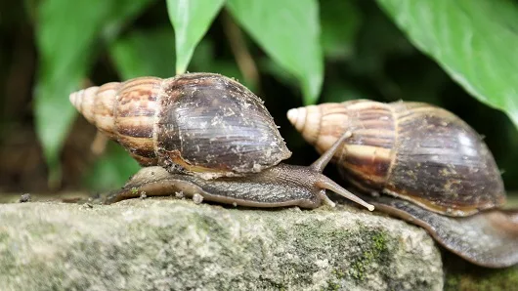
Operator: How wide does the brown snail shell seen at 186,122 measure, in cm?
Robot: 3.2 centimeters wide.
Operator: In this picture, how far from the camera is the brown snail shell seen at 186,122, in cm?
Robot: 29.5 centimeters from the camera.
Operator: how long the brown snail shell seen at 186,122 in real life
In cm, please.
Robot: That's around 7.3 centimeters.
